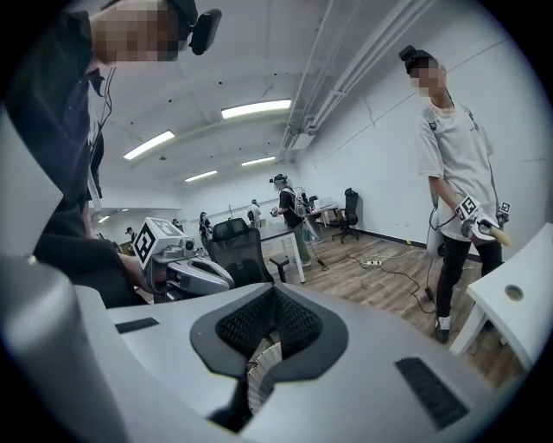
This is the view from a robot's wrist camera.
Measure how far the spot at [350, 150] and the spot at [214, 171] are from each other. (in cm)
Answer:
427
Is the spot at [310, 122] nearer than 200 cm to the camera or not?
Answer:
No
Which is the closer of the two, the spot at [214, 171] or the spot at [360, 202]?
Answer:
spot at [360, 202]
